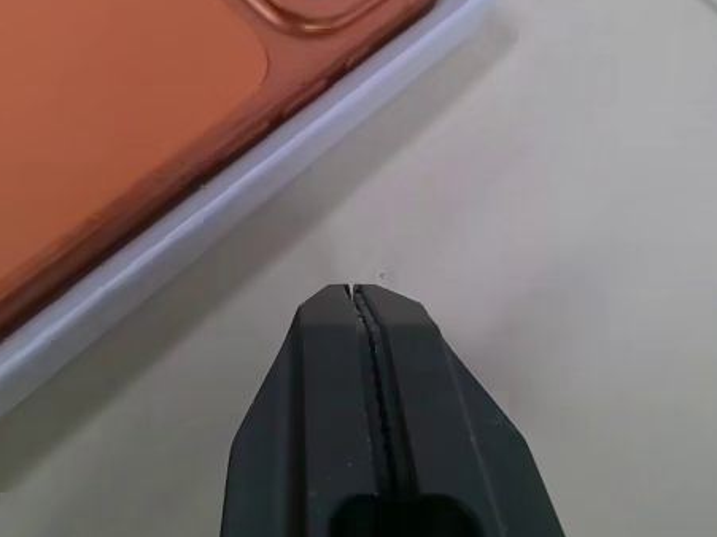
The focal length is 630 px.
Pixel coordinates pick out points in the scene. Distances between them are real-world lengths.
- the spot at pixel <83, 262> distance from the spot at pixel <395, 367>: 54 mm
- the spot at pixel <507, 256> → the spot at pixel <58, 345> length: 87 mm
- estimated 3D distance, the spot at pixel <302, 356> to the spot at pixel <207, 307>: 43 mm
